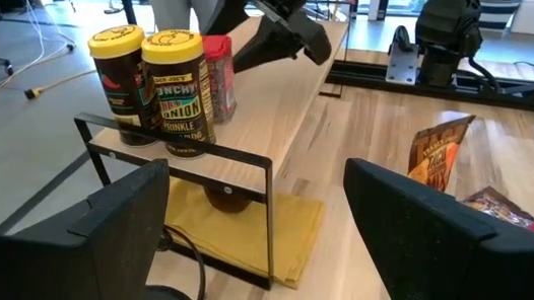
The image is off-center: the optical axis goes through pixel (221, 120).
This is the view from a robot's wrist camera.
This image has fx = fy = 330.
If the camera's axes are x right, y down, z forward, what are the coordinates of the yellow lid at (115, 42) relative to the camera, in cm? -8.7, -6.5, 26.7
How far and in which direction is the yellow-lidded spice jar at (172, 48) from the gripper's fingertips? Give it as x, y, z in cm using camera axes x right, y down, z forward. -4.7, -7.4, 13.8
